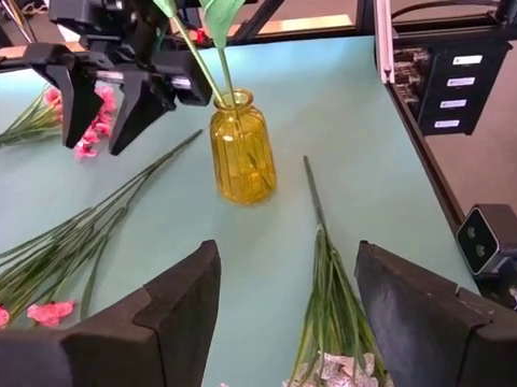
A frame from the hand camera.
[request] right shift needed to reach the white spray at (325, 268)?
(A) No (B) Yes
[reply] B
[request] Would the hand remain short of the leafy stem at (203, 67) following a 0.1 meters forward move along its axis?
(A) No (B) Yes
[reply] B
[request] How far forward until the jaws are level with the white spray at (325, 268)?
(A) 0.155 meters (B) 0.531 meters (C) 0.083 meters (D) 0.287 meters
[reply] A
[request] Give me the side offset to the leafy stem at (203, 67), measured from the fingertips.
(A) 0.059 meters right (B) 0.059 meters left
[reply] B
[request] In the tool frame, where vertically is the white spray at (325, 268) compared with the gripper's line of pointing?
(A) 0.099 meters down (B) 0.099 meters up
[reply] A
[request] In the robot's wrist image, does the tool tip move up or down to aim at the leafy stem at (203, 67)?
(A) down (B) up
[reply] B
